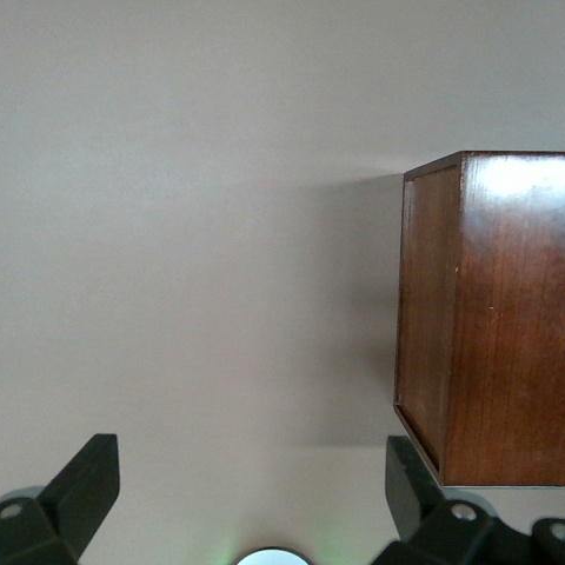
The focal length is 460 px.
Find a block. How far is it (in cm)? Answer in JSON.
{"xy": [524, 387], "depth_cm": 46.0}
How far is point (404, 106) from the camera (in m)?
0.623
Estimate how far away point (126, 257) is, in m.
0.651
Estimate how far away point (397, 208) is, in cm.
64.2
